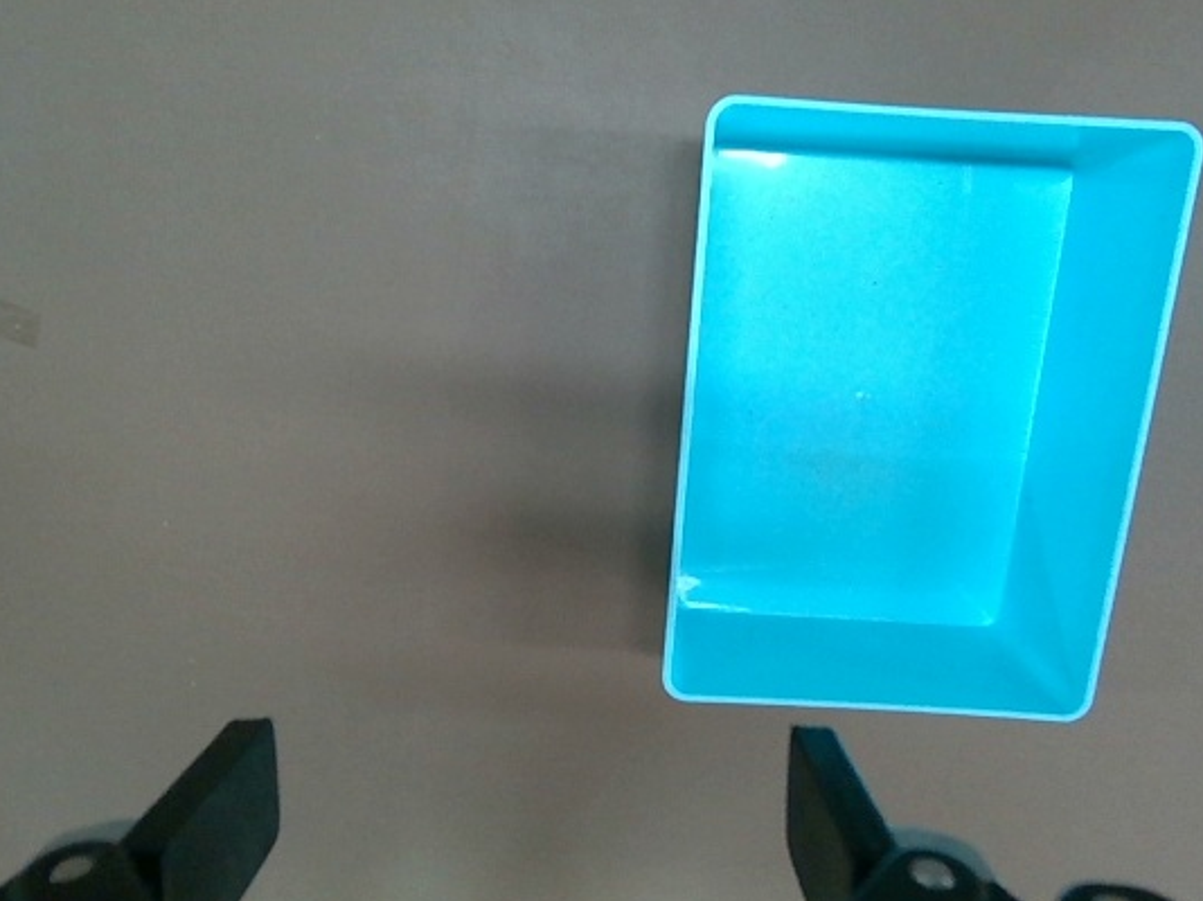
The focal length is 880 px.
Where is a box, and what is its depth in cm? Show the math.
Pixel: (1132, 429)
Edges: (686, 392), (1146, 428)
Size in pixels = √((1146 − 686)² + (428 − 392)²) = 461 px
Real size ≈ 25.5 cm
Depth = focal length × real size ÷ size in pixels = 880 × 25.5 ÷ 461 = 48.7 cm
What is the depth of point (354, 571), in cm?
58.2
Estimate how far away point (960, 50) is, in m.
0.506
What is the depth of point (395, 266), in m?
0.539
